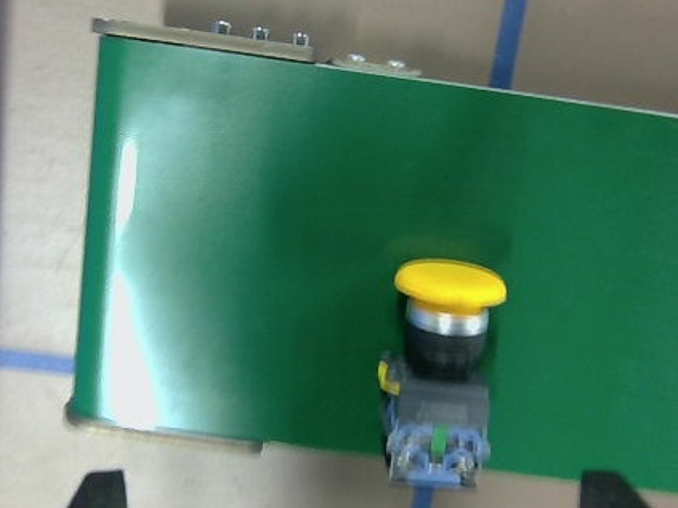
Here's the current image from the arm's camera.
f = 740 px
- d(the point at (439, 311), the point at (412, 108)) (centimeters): 7.6
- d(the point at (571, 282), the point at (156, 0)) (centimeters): 21.2
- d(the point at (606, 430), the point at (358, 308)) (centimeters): 11.2
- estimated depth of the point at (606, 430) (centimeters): 30.6
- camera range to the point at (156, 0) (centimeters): 32.2
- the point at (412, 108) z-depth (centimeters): 27.1
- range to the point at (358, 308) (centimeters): 29.0
